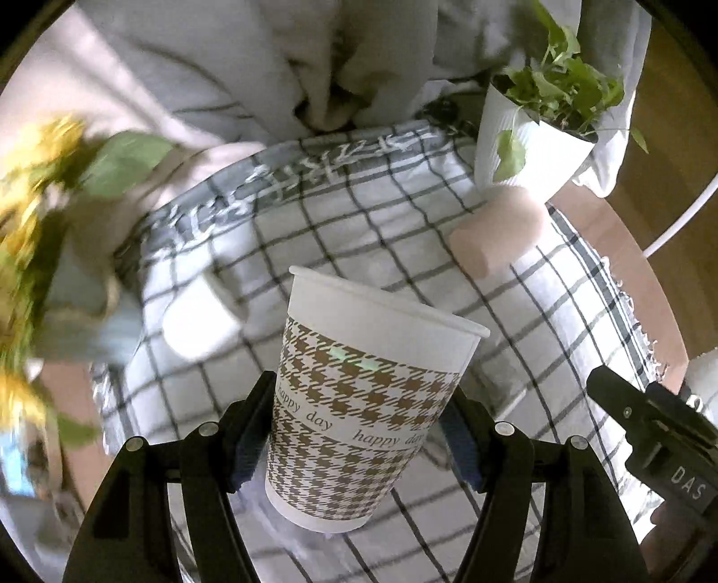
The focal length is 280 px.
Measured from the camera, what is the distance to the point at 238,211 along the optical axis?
311 mm

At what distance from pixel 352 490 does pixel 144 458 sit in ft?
0.222

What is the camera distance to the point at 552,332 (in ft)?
0.845

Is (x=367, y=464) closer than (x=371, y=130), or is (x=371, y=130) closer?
(x=367, y=464)

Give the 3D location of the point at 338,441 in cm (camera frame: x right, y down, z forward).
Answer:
(-0.5, 3.8, 6.9)

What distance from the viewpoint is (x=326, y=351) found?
0.068 metres

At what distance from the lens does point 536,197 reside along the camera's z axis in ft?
0.785

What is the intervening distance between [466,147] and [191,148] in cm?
38.6

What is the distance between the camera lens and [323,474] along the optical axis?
7.2cm

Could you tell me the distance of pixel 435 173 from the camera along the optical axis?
0.343m

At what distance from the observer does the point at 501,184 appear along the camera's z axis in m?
0.276

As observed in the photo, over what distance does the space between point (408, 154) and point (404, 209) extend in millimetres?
103

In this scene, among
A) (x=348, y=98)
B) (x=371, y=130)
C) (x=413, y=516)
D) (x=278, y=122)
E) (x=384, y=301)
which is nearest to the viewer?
(x=384, y=301)

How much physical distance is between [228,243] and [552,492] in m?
0.354

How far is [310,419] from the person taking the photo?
0.233 feet

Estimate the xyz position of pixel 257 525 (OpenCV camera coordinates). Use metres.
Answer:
(-0.095, 0.213, 0.189)

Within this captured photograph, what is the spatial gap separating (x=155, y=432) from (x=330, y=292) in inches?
11.84

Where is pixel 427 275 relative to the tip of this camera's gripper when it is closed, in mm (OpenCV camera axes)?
(76, -65, 155)

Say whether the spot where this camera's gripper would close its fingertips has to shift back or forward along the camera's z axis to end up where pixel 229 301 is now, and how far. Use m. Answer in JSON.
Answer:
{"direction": "forward", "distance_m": 0.119}

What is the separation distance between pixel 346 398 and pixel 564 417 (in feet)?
0.964

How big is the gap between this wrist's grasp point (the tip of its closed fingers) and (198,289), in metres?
0.165

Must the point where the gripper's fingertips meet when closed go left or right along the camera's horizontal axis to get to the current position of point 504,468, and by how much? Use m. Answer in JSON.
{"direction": "right", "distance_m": 0.039}

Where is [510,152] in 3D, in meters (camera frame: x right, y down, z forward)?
(0.145, -0.143, 0.202)

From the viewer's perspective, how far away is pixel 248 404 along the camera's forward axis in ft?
0.279

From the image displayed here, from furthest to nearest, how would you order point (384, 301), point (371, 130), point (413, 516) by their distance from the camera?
point (371, 130)
point (413, 516)
point (384, 301)

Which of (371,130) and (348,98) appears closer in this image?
(348,98)

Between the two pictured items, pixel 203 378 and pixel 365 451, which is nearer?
pixel 365 451
